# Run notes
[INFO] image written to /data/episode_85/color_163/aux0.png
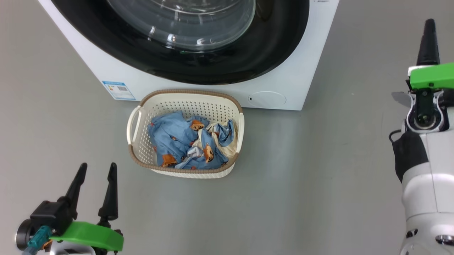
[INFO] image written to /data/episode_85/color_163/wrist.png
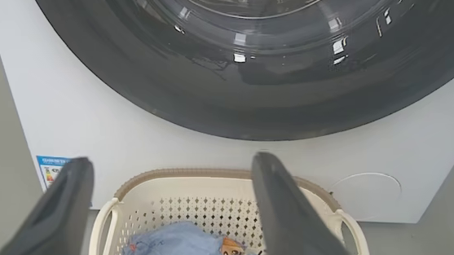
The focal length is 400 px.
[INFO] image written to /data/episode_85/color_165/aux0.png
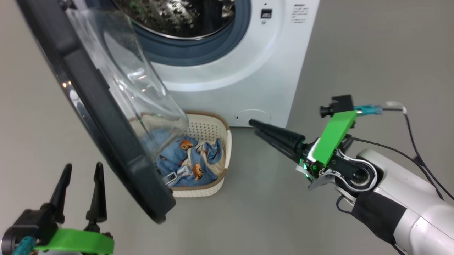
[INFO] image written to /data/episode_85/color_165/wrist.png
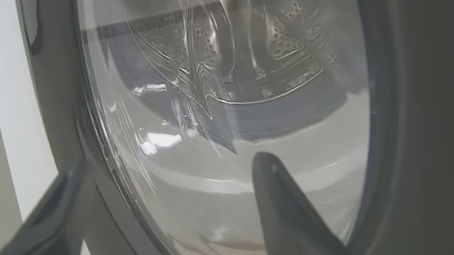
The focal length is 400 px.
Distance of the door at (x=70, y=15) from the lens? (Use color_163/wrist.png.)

It's about 14.6 in away.

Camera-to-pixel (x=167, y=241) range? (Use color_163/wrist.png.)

I'd estimate 20.4 in.

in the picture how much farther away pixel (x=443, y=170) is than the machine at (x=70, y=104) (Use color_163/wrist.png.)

It's 4.1 in deeper.

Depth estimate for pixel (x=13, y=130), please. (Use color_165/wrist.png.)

Looks like 18.3 in.

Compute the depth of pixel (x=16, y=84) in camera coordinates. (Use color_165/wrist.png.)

17.0 in, roughly.

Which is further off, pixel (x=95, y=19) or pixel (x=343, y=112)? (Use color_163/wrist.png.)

That would be pixel (x=343, y=112).

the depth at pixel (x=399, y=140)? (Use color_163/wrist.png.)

21.4 in from the camera.

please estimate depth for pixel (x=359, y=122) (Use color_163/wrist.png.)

Roughly 18.0 in.

